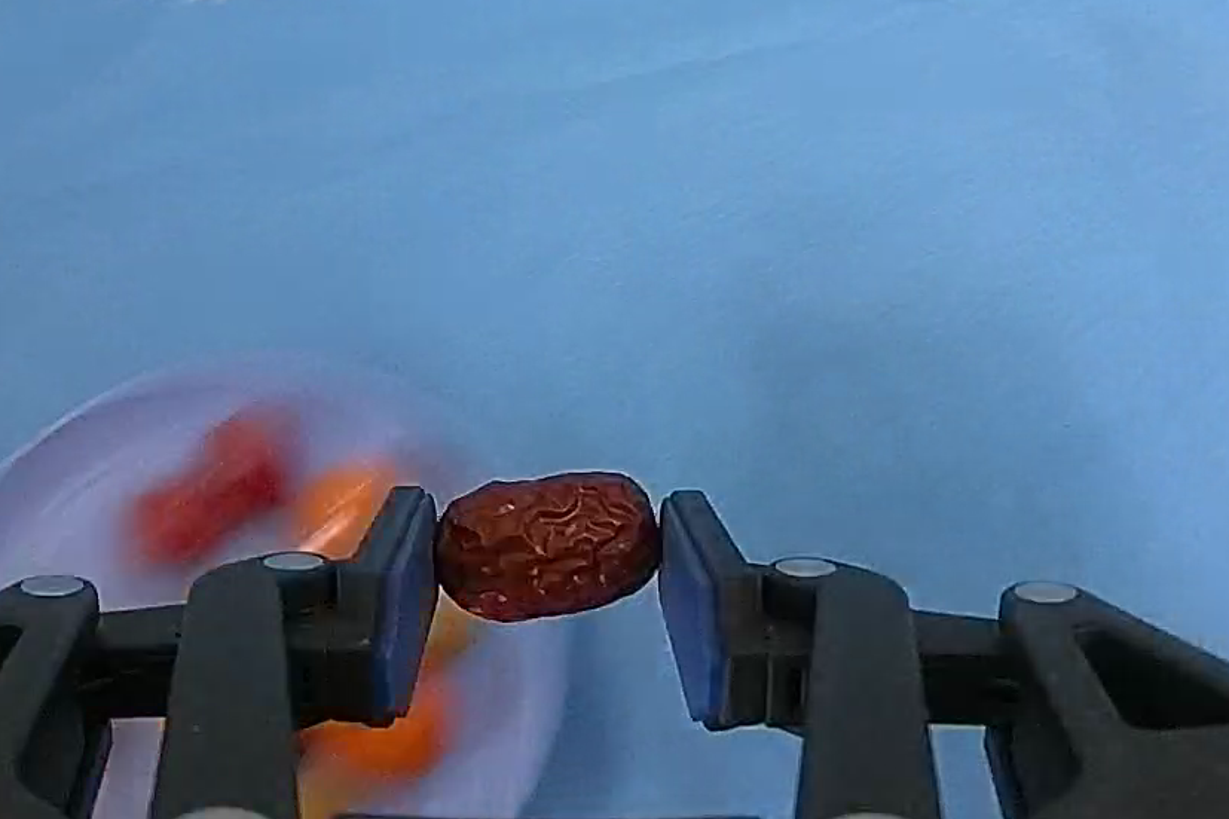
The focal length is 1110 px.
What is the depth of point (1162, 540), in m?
0.32
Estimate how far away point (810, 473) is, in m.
0.34
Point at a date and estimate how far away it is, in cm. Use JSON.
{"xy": [546, 565], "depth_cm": 13.6}
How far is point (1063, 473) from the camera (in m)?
0.33
